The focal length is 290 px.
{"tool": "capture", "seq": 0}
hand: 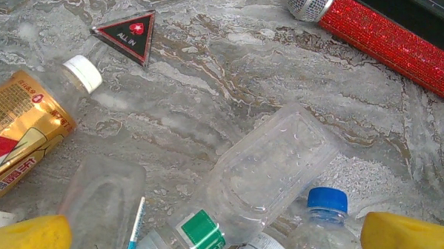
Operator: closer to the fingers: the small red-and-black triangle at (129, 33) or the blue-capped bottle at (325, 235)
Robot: the blue-capped bottle
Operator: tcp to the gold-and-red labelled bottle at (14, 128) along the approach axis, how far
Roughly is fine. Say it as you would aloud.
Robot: ten centimetres
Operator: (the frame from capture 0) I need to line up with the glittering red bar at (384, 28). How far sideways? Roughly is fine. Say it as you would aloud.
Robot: right eighteen centimetres
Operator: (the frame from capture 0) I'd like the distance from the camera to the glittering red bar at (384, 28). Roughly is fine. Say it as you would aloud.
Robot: thirty-one centimetres
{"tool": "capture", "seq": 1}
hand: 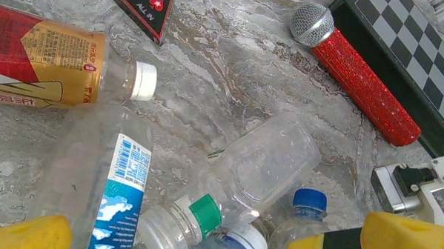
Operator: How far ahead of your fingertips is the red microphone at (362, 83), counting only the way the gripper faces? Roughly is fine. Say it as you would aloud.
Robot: twenty-eight centimetres
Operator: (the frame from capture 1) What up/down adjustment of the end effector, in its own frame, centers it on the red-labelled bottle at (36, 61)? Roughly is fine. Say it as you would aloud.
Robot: up three centimetres
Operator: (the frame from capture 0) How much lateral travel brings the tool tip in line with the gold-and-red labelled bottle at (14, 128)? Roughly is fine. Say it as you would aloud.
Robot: left thirteen centimetres
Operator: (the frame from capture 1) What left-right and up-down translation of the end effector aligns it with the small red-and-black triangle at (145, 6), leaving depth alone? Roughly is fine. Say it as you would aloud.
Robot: left seven centimetres, up five centimetres
